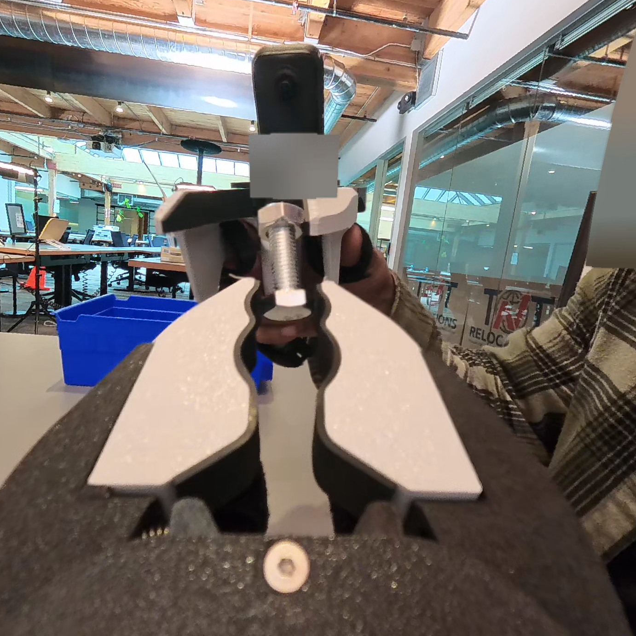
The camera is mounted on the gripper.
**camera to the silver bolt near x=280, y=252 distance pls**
approx. 12.5 cm

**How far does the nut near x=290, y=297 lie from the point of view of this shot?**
approx. 12.2 cm

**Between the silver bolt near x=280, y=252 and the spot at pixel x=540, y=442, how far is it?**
approx. 35.0 cm

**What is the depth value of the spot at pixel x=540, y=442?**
approx. 36.2 cm

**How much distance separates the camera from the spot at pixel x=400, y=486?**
approx. 6.5 cm

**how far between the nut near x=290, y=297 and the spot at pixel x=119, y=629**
approx. 9.2 cm

